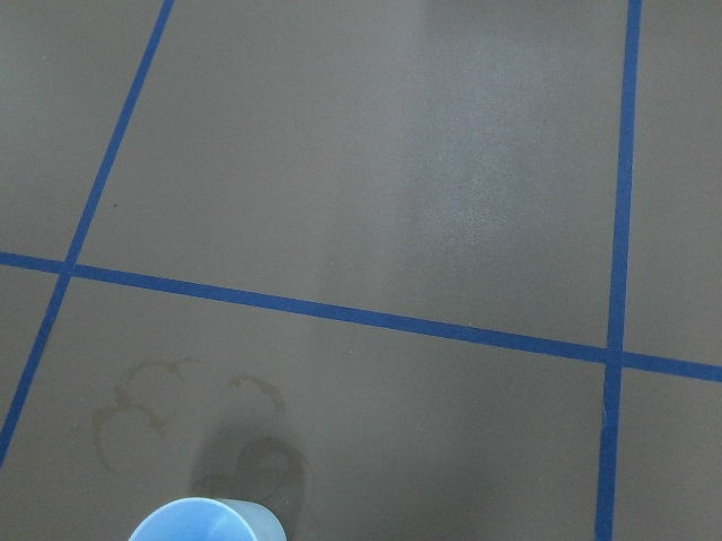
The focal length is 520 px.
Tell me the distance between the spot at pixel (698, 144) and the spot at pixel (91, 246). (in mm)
457 mm
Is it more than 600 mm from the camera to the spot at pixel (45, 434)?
No
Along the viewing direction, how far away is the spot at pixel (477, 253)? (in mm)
365 mm
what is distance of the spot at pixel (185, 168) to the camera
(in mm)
414 mm
